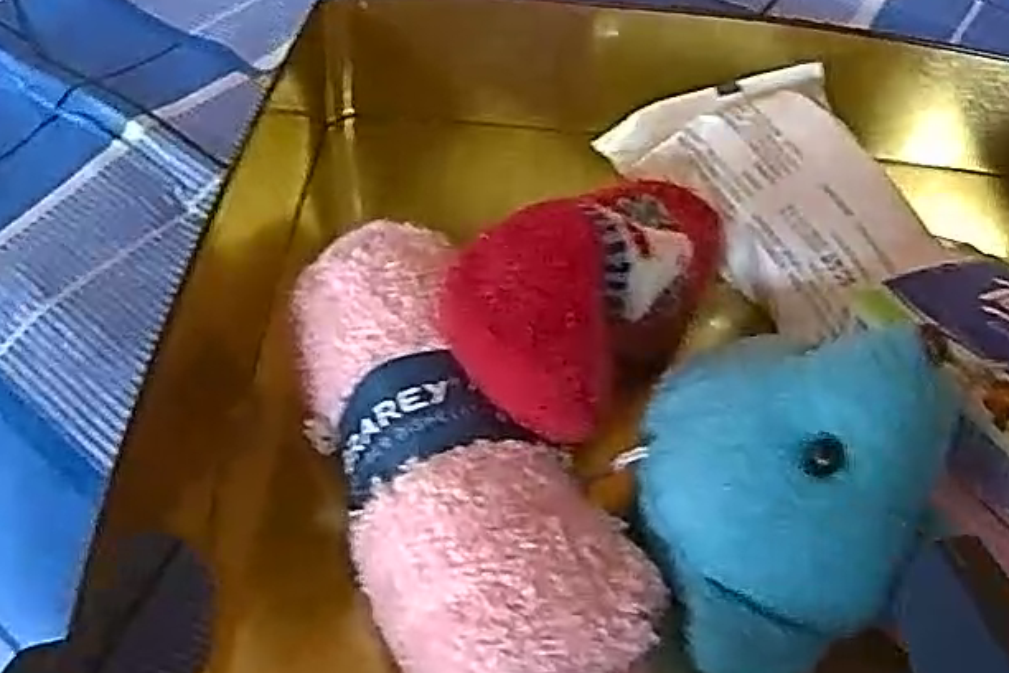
> Would shoving the blue plush at pixel <790, 469> leftward bring it closer to the middle of the picture?
yes
> Which way would a fan aimed from the pink fluffy roll at the blue plush at pixel <790, 469> push the air, right or left as seen by the camera?
right
